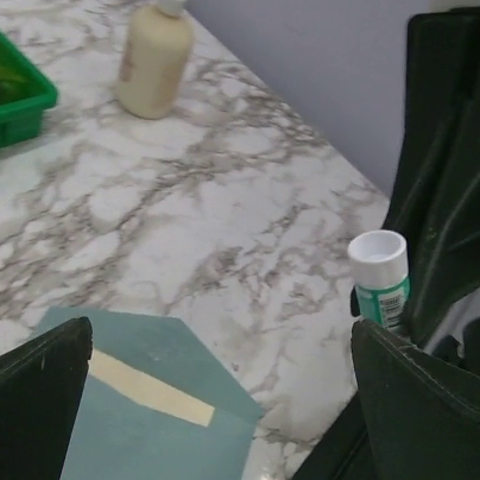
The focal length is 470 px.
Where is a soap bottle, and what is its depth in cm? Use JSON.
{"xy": [160, 33], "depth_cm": 52.5}
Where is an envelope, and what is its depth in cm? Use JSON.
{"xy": [163, 430], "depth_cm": 40.3}
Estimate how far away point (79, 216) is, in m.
0.489
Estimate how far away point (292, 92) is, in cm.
80.6
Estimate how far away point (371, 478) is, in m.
0.458
